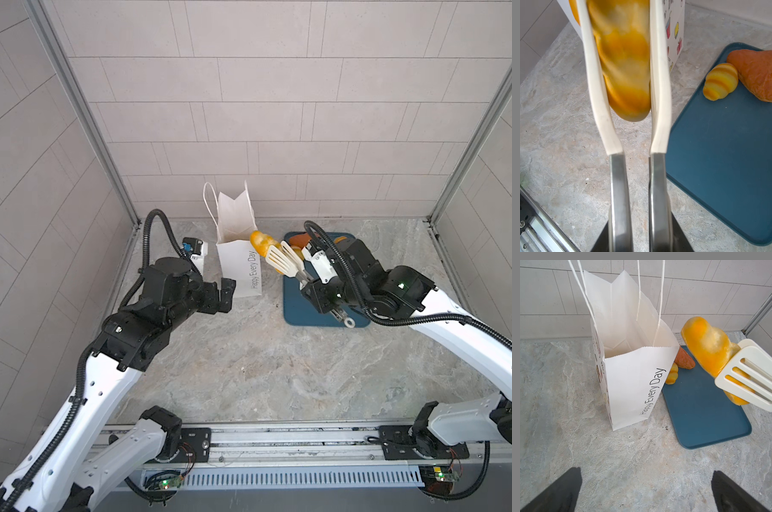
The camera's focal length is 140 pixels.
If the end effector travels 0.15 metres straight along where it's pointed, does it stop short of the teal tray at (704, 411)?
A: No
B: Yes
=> B
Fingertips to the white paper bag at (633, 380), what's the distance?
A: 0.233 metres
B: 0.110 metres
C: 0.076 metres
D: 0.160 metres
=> D
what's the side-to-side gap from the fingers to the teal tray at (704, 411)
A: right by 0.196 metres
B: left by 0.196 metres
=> A
